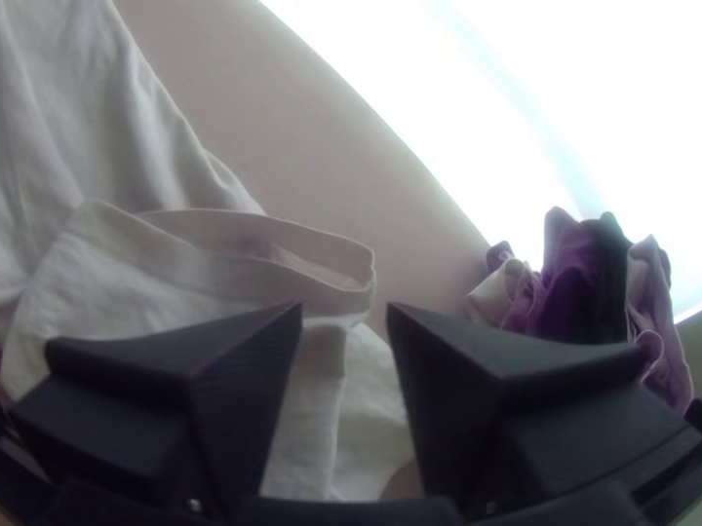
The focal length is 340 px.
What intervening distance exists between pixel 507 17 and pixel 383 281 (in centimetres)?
41.2

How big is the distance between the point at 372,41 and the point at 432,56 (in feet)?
0.305

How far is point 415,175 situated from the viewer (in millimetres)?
381

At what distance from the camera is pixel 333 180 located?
0.283 meters

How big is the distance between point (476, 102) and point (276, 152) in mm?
348

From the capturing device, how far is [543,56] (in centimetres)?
35.7

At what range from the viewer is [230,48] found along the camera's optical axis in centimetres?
25.8

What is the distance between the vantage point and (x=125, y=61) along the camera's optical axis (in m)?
0.177

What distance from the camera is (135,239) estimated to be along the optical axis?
4.63 inches

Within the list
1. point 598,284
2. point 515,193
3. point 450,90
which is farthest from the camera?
point 515,193

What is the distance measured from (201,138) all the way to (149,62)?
0.087m

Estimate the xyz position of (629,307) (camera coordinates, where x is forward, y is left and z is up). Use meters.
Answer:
(0.201, -0.225, -0.045)

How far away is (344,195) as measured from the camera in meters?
0.285

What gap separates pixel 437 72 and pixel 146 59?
0.397 metres

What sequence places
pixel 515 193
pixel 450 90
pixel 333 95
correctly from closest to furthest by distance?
pixel 333 95 → pixel 450 90 → pixel 515 193

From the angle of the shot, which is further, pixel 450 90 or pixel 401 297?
pixel 450 90

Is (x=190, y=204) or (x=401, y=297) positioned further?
(x=401, y=297)

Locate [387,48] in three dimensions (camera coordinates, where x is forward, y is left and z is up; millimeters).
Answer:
(424, -56, 319)

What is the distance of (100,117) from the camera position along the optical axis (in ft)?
0.513

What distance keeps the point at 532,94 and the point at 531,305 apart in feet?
1.116

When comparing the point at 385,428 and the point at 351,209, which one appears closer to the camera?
the point at 385,428

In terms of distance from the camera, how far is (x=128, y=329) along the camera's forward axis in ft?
0.356

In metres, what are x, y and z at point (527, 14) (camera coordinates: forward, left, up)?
(0.325, -0.256, 0.341)
